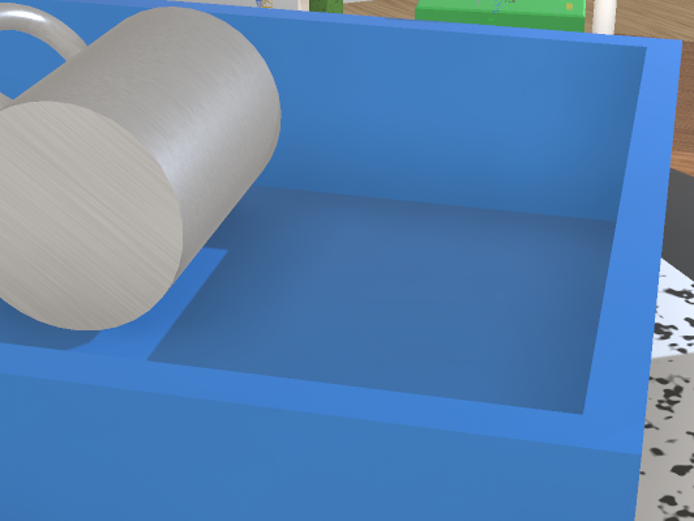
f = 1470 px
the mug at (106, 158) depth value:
46.5cm
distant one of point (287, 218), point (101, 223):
point (287, 218)
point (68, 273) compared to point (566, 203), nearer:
point (68, 273)
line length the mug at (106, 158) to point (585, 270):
18.3cm
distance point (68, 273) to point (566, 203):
20.5cm
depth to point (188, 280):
52.9cm
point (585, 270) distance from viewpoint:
53.9cm
